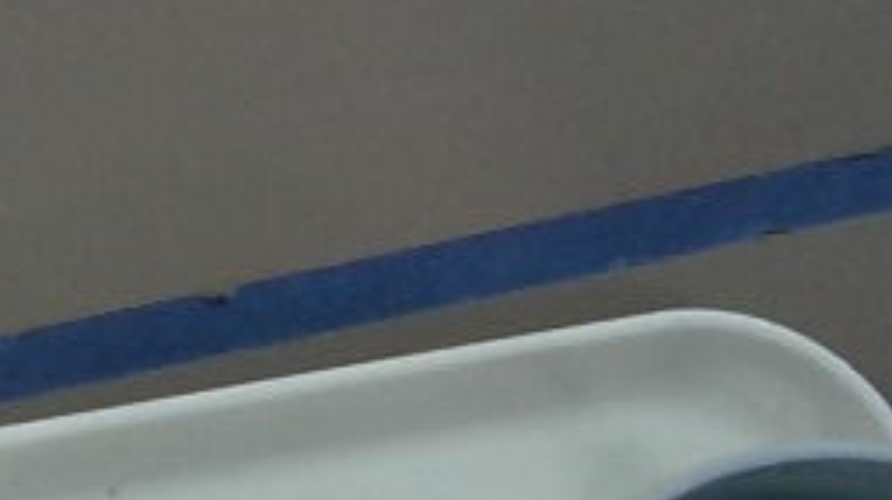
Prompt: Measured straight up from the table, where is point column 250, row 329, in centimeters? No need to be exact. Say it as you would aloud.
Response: zero centimetres

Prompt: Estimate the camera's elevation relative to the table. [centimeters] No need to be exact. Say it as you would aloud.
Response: twenty-five centimetres

